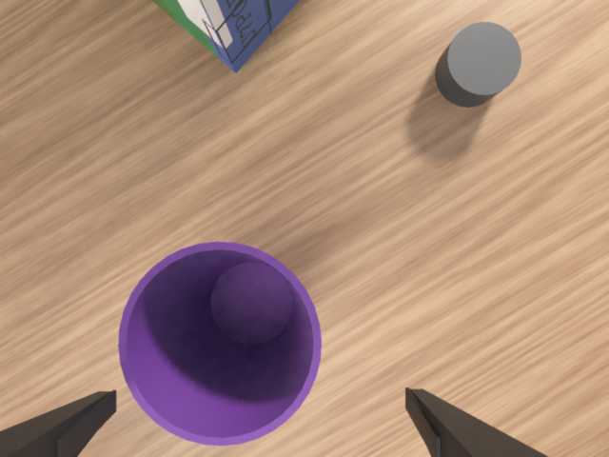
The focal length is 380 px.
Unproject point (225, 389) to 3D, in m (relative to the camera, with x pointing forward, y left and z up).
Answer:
(0.170, 0.035, -0.072)

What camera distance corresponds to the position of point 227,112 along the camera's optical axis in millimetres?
221

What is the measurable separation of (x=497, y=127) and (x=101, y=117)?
229mm

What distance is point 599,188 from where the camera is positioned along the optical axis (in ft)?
0.716

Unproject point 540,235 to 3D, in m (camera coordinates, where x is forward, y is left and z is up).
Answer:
(0.219, -0.135, -0.004)

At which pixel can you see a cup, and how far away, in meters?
[220, 344], 0.205 meters

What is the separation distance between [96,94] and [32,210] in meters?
0.077

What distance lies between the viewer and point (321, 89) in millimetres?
221

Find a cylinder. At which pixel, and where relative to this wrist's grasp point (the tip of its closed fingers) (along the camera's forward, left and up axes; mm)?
(478, 64), offset (67, -105, 145)

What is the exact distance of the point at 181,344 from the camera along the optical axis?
0.582 feet

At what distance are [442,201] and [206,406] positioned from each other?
0.530 feet

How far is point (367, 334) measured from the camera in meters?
0.220

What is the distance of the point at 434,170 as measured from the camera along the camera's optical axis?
0.720 ft

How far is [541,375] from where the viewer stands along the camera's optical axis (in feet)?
0.716

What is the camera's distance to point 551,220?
0.218m

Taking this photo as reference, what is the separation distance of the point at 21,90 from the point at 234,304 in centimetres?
17.6
